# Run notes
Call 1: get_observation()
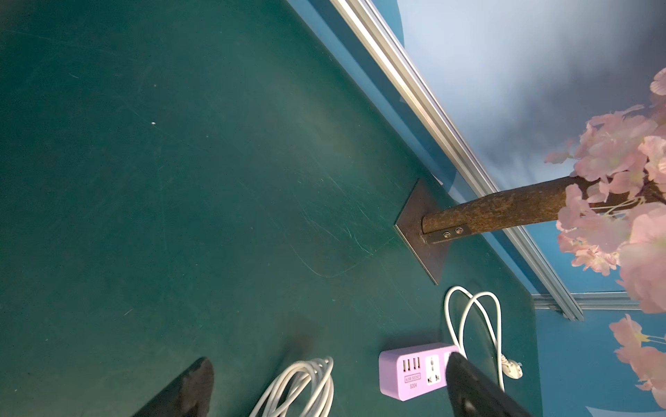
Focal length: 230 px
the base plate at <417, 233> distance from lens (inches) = 16
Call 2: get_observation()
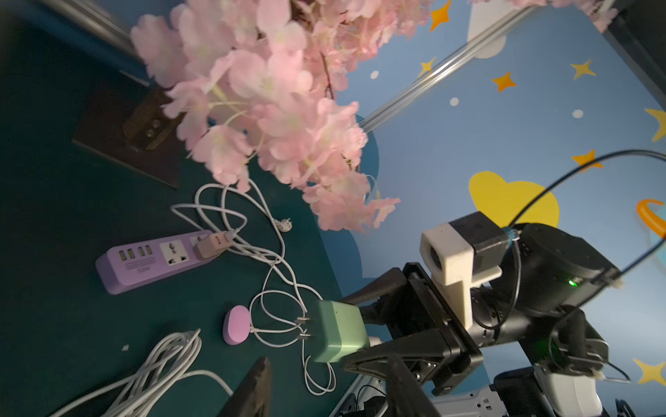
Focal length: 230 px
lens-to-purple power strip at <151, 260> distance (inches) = 12
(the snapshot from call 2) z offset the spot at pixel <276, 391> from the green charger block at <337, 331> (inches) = 10
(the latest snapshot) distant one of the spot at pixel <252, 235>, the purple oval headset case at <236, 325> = spot at pixel <252, 235>
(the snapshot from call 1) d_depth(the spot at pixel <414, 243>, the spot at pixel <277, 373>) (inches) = 7
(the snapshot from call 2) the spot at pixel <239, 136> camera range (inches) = 5
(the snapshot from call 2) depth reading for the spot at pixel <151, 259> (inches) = 12
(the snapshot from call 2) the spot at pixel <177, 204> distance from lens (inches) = 16
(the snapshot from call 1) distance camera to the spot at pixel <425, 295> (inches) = 16
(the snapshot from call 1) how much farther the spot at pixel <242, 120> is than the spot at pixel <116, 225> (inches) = 3
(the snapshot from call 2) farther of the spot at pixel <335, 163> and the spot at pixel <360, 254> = spot at pixel <360, 254>
